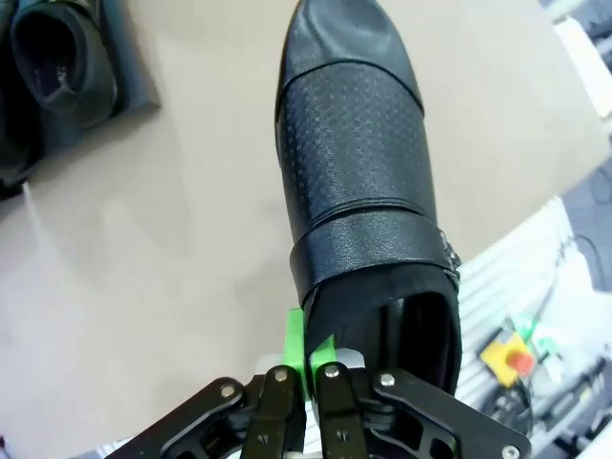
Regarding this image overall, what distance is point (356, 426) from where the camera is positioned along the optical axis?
0.268ft

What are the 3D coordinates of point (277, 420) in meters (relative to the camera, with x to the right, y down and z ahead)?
(-0.009, 0.051, 0.087)

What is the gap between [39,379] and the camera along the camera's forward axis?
351 mm

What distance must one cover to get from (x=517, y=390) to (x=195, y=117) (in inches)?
28.86

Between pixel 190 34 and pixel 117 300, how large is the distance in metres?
0.345

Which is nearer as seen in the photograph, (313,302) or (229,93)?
(313,302)

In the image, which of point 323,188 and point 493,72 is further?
point 493,72

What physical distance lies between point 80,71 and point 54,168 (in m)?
0.195

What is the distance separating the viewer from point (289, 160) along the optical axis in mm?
148

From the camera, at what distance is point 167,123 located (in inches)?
14.78

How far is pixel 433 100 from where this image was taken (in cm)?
41.4

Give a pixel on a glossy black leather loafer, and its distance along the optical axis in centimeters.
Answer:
(60, 59), 22.6 centimeters

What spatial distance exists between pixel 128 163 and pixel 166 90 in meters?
0.101

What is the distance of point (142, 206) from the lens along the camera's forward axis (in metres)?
0.373

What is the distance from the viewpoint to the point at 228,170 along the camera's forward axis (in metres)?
0.385

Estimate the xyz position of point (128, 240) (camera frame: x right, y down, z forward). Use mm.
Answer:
(-214, 6, 371)

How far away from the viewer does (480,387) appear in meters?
0.573
